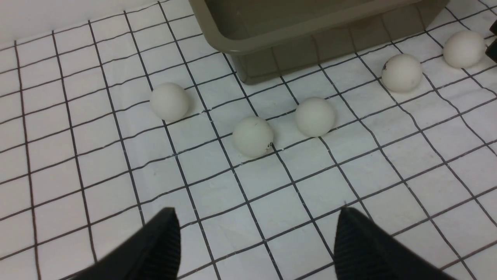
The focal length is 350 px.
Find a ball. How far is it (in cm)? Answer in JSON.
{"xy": [169, 101], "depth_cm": 36.2}
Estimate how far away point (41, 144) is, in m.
0.377
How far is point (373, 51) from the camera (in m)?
0.423
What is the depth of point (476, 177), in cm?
33.5
